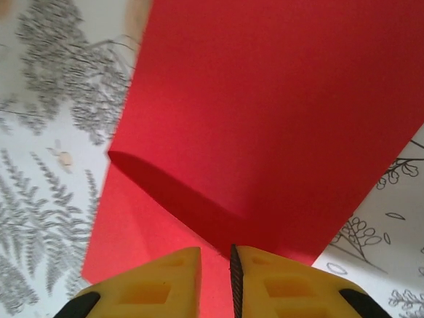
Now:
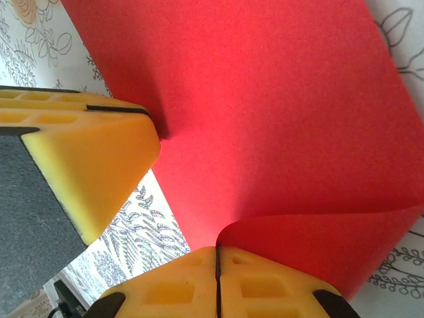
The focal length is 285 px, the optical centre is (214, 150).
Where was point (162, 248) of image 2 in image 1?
[73, 241]
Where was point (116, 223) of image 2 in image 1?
[22, 224]
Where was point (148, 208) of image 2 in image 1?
[65, 205]
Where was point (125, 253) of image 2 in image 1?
[28, 253]
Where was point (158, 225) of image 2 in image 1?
[74, 220]
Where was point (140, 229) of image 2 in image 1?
[51, 226]
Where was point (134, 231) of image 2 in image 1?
[44, 228]
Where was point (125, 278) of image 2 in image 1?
[24, 281]
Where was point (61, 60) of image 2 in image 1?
out of view
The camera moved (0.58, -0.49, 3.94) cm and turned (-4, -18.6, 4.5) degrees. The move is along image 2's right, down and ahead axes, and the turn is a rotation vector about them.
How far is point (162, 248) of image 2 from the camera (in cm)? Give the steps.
Match in image 1: (73, 241)
Lens distortion: small
Corrected for the turn = (73, 241) rotated by (4, 18.6, -4.5) degrees = (183, 218)
Shift in y = 218 - 248 = -30 px
Pixels from centre = 218 - 150 = 68 px
Depth = (focal length * move down - pixels from centre * move ahead) / shift = (285 * (-0.49) - 68 * 3.94) / (-30) = (-139.65 - 267.92) / (-30) = -407.57 / (-30) = 13.6 cm
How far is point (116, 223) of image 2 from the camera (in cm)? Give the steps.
Match in image 1: (22, 224)
Lens distortion: small
Corrected for the turn = (22, 224) rotated by (4, 18.6, -4.5) degrees = (142, 204)
Shift in x = 142 - 116 = 26 px
Pixels from centre = 142 - 214 = -72 px
Depth = (focal length * move right - pixels from centre * move ahead) / shift = (285 * 0.58 - (-72) * 3.94) / 26 = (165.3 - (-283.68)) / 26 = 448.98 / 26 = 17.3 cm
